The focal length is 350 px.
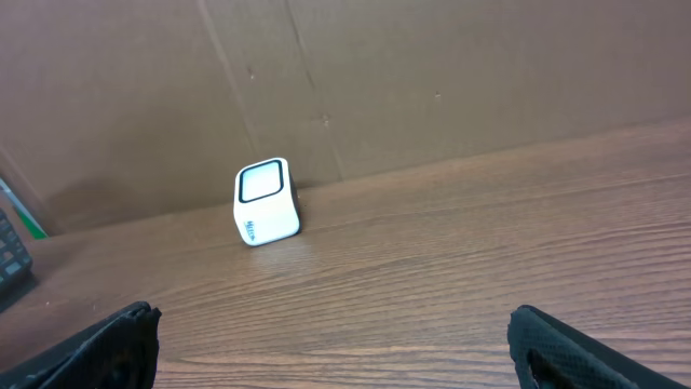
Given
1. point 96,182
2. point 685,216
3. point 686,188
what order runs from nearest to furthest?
point 685,216 → point 686,188 → point 96,182

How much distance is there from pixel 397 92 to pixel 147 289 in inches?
19.17

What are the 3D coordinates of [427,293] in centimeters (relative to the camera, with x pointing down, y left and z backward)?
(10.0, -8.4, -34.8)

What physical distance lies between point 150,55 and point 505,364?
689 mm

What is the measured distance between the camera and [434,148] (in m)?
0.61

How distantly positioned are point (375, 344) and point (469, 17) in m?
0.46

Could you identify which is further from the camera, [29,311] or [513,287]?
[29,311]

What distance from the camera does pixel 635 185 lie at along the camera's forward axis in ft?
1.33

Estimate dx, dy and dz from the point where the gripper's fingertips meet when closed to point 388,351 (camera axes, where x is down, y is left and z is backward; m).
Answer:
(0.102, -0.039, -0.205)

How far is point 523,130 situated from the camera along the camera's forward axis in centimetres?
56.7

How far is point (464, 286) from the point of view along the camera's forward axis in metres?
0.34

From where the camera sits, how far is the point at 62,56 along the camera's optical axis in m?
0.64

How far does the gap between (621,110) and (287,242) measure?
54.4 centimetres

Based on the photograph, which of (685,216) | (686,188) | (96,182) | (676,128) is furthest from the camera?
(96,182)

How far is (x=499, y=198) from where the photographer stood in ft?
1.51

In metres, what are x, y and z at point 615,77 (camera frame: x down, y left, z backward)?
(-0.170, -0.402, -0.510)

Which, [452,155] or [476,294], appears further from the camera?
[452,155]

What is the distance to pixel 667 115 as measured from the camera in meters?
0.52

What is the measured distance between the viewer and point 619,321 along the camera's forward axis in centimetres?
26.6

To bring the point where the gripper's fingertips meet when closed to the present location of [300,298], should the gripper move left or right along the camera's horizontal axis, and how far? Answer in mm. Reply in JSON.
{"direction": "left", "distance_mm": 47}

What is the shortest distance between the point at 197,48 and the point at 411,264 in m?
0.50

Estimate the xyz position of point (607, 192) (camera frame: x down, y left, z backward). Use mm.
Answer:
(0, -312, -409)

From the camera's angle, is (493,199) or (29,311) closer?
(493,199)

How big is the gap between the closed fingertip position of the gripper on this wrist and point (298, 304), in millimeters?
310

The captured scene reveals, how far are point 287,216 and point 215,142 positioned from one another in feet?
0.88

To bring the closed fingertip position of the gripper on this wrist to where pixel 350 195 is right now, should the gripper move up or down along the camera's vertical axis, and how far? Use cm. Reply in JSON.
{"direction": "up", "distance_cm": 3.1}

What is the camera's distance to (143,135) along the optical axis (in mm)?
695
